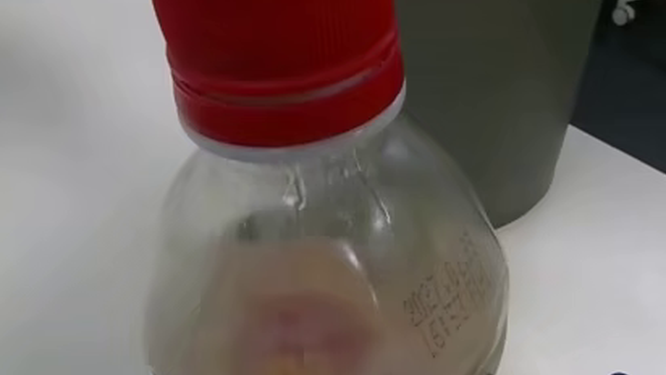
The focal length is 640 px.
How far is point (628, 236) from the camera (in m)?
0.33
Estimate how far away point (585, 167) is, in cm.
37.9
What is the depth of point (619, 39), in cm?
206.2
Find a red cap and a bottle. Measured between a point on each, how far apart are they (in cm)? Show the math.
Red cap: pixel (269, 21), depth ≈ 7.1 cm
Bottle: pixel (328, 312), depth ≈ 9.2 cm
Gap across the image ≈ 3.6 cm
Depth gap = 9.2 - 7.1 = 2.1 cm
Distance = sqrt(gap across the image^2 + depth gap^2) = sqrt(3.6^2 + 2.1^2) = 4.2 cm
